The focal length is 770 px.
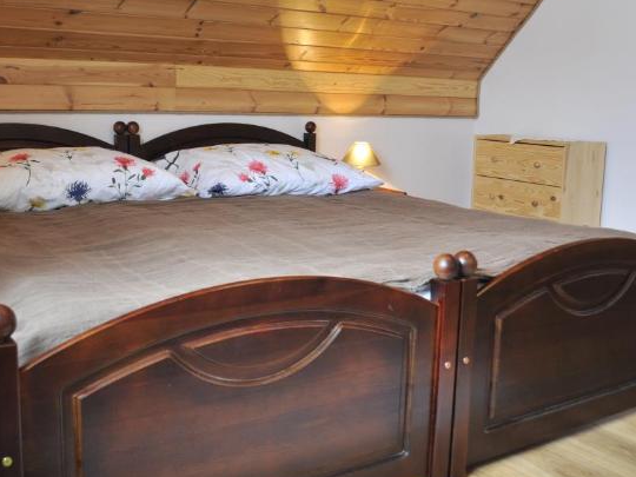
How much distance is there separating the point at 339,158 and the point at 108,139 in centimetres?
139

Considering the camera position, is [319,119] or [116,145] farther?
[319,119]

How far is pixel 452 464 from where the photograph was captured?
6.67ft

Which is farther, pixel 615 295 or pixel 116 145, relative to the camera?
pixel 116 145

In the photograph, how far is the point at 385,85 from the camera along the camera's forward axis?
4570 mm

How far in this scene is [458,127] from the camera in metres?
4.95

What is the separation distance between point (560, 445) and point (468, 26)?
2822 millimetres

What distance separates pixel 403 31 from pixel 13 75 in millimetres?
2050

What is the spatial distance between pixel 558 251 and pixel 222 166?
5.59 ft

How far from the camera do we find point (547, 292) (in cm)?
212

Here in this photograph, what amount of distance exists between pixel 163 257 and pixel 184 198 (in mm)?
1208

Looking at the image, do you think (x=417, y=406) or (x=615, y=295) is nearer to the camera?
(x=417, y=406)

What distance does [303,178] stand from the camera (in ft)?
11.3

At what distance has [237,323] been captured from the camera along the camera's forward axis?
1620mm

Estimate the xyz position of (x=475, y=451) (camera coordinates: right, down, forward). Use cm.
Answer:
(42, 57, 208)

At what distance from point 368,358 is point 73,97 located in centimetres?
233

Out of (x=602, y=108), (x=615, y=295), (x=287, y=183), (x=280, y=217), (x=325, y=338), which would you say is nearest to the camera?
(x=325, y=338)

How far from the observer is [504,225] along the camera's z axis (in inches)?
106

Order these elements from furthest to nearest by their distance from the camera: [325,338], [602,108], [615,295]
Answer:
1. [602,108]
2. [615,295]
3. [325,338]

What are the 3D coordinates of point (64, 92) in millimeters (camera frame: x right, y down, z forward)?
(-1172, -675, 3524)

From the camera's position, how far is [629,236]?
7.84 feet

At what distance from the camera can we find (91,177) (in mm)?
3010

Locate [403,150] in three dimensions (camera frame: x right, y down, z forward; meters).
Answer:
(0.53, -0.55, 4.75)
